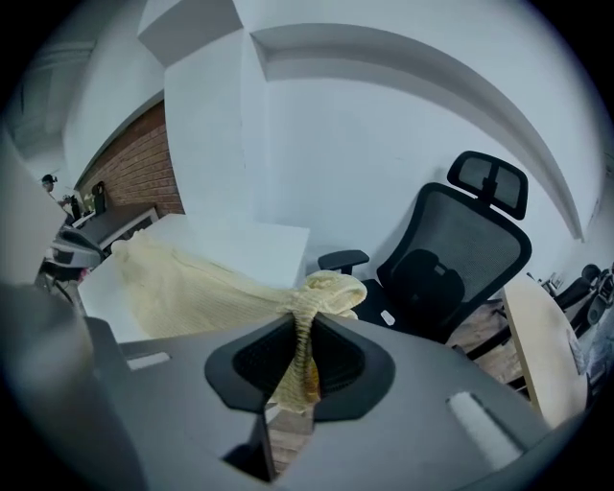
which one closer to camera, pixel 287,108 or pixel 402,177? Tell me briefly. Pixel 287,108 is closest.
From the camera's point of view, is pixel 236,161 or pixel 224,212 farther away? Tell me briefly. pixel 224,212
Pixel 386,157 — depth? Tell me briefly. Looks like 51.1 centimeters.
Need to know the nearer one: pixel 232,235 or pixel 286,283. Tell me briefly. Pretty sure it's pixel 286,283.
Distance of pixel 224,212 relative to pixel 386,157? Tell me briefly. I'd say 72.7 centimeters.
